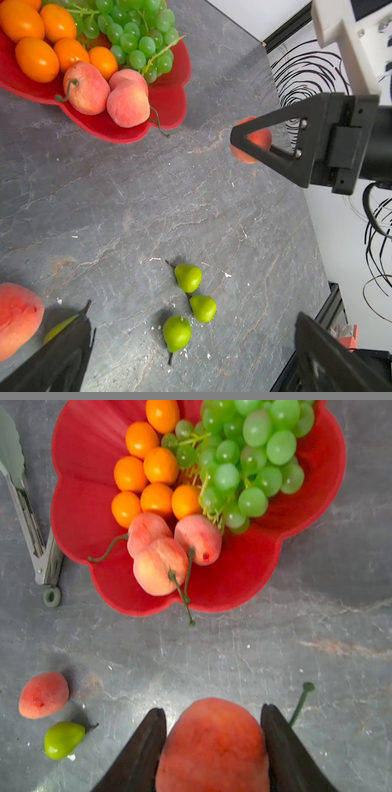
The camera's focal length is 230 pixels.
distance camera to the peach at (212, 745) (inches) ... 3
